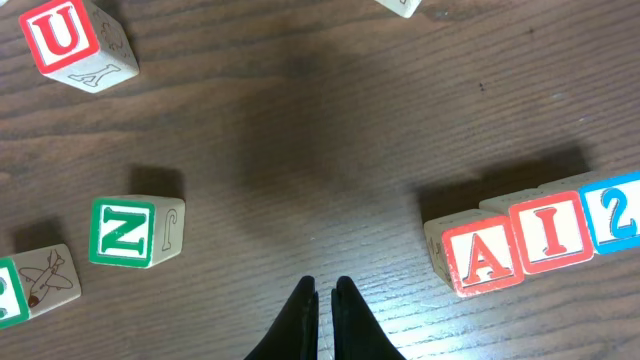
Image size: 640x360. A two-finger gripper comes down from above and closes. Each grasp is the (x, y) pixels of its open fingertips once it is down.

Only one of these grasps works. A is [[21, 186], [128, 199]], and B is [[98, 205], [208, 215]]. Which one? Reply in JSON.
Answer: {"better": "B", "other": "finger_hits_object"}

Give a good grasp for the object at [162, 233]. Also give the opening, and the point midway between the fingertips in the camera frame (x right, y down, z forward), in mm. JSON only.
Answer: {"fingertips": [[149, 278], [156, 173]], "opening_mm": 54, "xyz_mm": [-87, 23, 165]}

